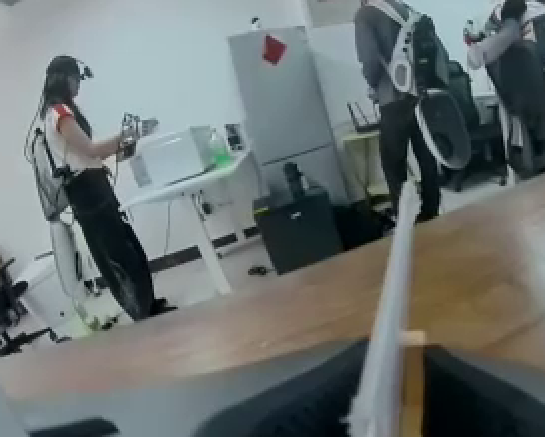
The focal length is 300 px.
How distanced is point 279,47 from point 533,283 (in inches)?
79.76

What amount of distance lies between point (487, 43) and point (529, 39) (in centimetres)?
21.3

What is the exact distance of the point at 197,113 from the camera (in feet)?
8.328

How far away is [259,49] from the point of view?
1.822 m

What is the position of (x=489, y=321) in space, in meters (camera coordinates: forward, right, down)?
(0.196, 0.166, 0.091)

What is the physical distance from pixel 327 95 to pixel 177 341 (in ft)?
7.453

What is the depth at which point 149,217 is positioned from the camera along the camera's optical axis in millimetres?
2831

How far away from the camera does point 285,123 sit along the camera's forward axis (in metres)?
1.985

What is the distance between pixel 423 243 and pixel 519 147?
4.285ft

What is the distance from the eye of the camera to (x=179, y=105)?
2.527 m

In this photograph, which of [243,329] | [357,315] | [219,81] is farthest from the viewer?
[219,81]

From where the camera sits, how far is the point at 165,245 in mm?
2894

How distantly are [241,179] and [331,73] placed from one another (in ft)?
3.726

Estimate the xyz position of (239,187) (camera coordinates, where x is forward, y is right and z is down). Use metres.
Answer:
(2.634, -0.278, -0.255)

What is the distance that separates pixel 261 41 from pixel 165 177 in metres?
1.008

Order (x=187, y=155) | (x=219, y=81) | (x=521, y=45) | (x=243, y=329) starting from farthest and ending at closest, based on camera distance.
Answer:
(x=219, y=81)
(x=187, y=155)
(x=521, y=45)
(x=243, y=329)

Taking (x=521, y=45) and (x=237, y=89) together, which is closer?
(x=521, y=45)

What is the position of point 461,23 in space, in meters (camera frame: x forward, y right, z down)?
(2.169, 1.700, -1.945)

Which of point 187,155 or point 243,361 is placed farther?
point 187,155

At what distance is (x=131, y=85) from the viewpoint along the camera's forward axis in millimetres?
2501

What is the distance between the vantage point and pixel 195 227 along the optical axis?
168.2cm

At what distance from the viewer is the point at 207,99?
98.58 inches

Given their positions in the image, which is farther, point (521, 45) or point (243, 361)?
point (521, 45)
